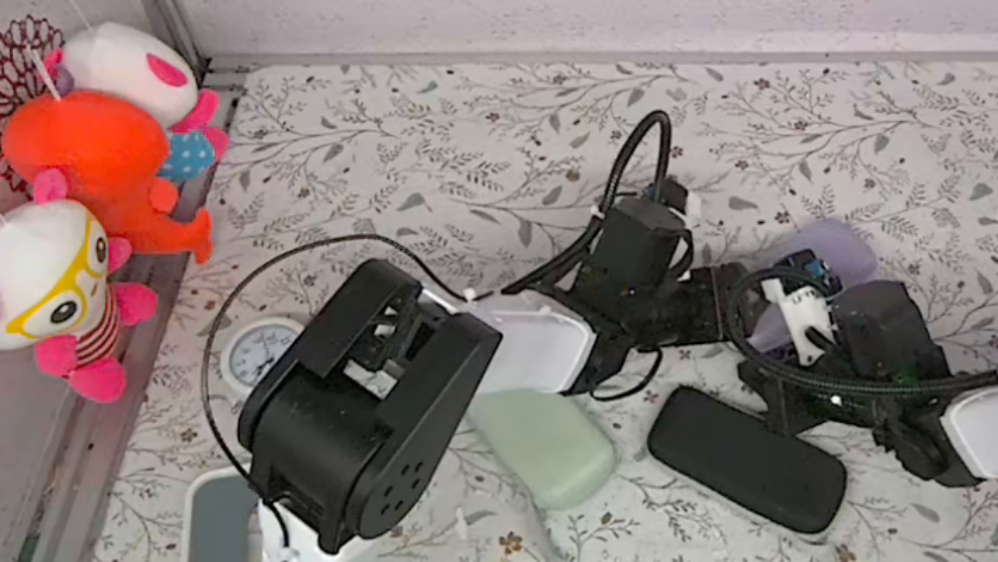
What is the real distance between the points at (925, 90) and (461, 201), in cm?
54.9
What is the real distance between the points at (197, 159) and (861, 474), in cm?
72.3
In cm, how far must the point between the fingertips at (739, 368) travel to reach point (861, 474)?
14.2
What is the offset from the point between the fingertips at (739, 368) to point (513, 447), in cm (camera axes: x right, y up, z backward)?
-20.3, -5.6, 6.5
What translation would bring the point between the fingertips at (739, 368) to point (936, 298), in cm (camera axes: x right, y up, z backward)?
20.3, 5.7, -6.4
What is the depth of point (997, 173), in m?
1.143
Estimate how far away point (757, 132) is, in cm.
117.3
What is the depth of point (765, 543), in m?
0.879
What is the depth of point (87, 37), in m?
0.957
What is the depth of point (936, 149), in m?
1.157
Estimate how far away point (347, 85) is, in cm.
121.8
